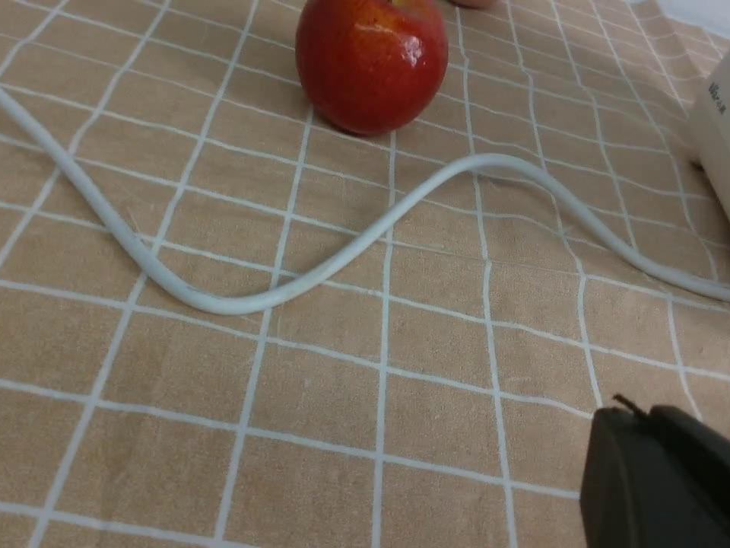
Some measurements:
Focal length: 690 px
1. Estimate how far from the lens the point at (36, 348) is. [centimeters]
~21.1 cm.
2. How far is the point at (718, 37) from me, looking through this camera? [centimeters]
~68.3 cm.
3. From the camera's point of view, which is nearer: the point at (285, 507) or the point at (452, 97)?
The point at (285, 507).
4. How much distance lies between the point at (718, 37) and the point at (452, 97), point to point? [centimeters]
~41.4 cm.
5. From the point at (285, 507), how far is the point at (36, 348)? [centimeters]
~9.0 cm.
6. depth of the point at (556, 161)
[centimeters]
~41.4 cm.
